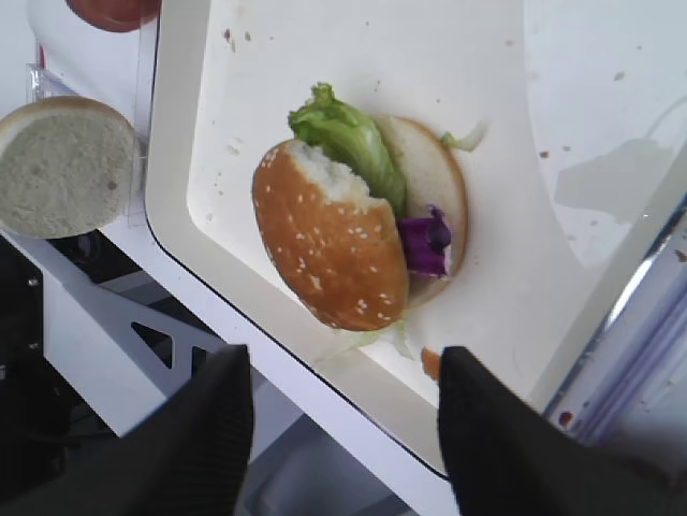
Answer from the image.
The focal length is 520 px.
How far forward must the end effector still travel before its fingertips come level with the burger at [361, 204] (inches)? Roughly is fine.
3 inches
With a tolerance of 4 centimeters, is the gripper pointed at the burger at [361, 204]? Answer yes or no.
yes
